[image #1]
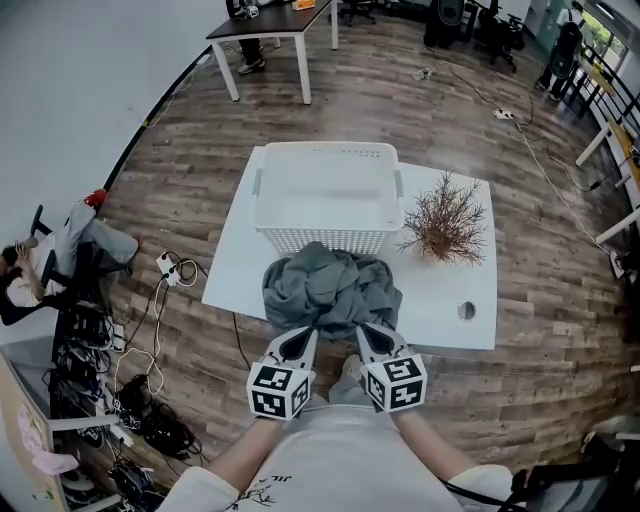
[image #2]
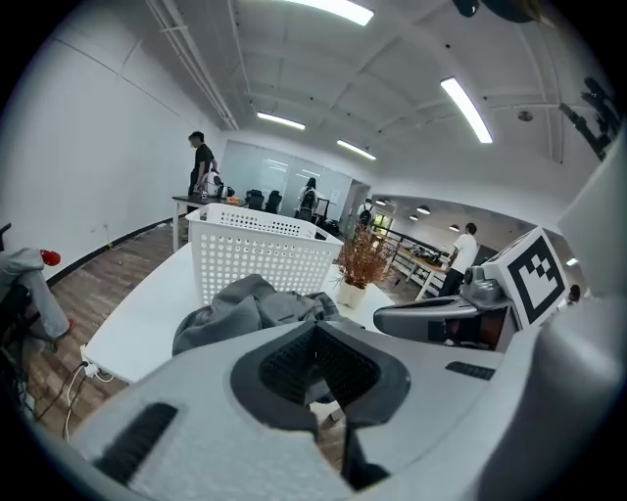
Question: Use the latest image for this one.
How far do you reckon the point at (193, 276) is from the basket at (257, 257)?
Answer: about 277 mm

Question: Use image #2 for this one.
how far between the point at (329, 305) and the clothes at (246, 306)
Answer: about 216 mm

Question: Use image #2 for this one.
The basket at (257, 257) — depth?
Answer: about 286 mm

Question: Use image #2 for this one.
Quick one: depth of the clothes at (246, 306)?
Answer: about 163 mm

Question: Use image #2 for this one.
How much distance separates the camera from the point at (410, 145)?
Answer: about 3289 mm

